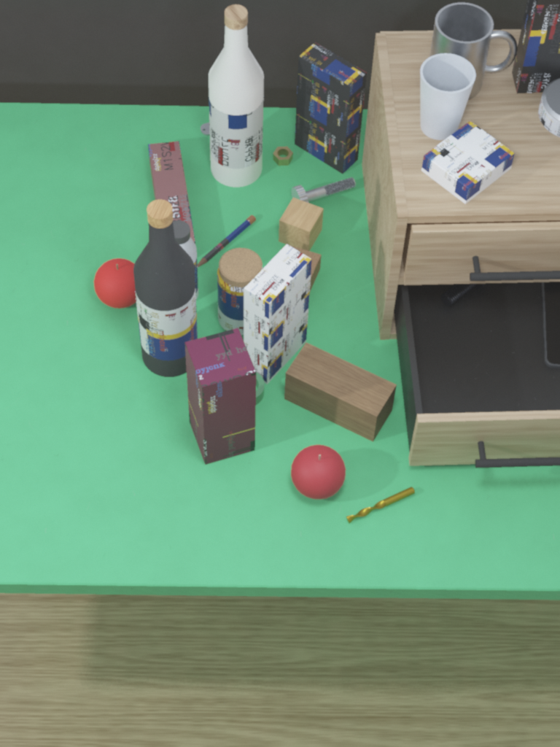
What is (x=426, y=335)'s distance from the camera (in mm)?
1935

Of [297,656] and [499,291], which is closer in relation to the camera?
[499,291]

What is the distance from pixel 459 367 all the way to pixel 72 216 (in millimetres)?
599

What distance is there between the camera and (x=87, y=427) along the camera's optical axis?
1860mm

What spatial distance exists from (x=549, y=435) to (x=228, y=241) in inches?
21.53

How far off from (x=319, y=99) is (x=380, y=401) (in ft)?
1.567

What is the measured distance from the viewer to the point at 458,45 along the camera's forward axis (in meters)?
1.760

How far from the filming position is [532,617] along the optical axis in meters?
2.585

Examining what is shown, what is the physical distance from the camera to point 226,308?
190.0cm

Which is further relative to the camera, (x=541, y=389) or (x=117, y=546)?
(x=541, y=389)

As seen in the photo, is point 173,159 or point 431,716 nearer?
point 173,159

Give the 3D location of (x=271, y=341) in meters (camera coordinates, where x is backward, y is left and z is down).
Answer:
(-1.830, 0.011, -0.041)

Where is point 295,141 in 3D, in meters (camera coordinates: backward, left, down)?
(-2.133, -0.023, -0.347)

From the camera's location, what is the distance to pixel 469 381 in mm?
1896

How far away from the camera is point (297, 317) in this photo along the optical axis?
186.4cm

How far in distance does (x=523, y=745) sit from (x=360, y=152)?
106.3 centimetres

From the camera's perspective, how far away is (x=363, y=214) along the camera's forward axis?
2.070m
